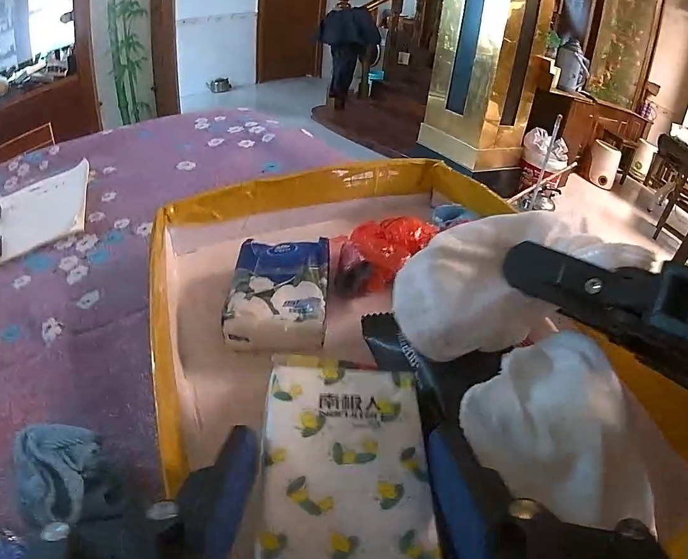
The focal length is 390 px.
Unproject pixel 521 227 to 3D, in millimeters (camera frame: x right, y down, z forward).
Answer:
(69, -22, 140)

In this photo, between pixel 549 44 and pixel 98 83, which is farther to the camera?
pixel 549 44

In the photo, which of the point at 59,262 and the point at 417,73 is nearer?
the point at 59,262

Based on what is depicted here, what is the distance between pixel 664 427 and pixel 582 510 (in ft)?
0.372

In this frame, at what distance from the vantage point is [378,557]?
0.084 m

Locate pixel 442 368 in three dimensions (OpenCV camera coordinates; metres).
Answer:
(0.039, 0.034, 0.145)

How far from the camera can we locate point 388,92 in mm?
3030

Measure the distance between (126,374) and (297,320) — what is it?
10.1cm

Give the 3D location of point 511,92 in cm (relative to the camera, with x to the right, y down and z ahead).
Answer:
(87.4, -102.2, 176.1)

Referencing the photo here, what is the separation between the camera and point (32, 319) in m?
0.207

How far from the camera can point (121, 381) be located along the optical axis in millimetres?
180

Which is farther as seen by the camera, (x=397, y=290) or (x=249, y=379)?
(x=249, y=379)

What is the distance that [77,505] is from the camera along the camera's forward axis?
0.098 meters

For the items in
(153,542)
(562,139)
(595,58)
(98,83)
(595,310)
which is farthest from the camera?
(595,58)

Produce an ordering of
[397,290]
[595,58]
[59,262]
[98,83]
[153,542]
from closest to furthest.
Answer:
1. [153,542]
2. [397,290]
3. [59,262]
4. [98,83]
5. [595,58]

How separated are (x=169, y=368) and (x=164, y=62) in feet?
3.956

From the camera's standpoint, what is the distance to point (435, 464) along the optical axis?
9.9cm

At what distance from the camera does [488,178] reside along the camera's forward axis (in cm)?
206.5

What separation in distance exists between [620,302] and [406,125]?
9.196 ft

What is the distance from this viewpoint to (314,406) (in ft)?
0.382

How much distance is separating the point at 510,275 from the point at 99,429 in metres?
0.200

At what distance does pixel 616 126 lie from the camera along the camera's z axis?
2.991 meters
